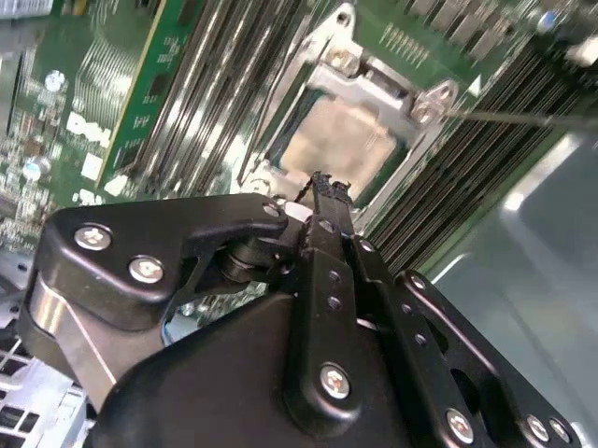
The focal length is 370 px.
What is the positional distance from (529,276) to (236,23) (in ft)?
0.539

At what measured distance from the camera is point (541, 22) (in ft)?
0.472

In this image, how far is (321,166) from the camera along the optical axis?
0.568ft

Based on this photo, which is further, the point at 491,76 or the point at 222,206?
the point at 491,76

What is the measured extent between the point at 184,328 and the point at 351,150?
158 mm

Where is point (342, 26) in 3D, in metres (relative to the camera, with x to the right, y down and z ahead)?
(0.018, -0.078, 0.147)

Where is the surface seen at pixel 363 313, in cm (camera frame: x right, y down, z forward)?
(1.8, 2.5, 10.1)

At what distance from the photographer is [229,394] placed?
59 millimetres

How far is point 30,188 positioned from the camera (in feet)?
0.606

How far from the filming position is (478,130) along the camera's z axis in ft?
0.563

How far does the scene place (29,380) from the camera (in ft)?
0.719

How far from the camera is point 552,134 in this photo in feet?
0.572

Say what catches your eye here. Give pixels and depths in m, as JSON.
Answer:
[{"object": "pale cpu", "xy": [334, 140], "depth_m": 0.166}, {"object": "cpu cover", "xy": [371, 88], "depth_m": 0.157}]

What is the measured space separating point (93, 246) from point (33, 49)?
133 mm

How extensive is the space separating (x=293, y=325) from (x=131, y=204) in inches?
1.79

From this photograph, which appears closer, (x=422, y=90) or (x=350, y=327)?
(x=350, y=327)

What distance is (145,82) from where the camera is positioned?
133 mm
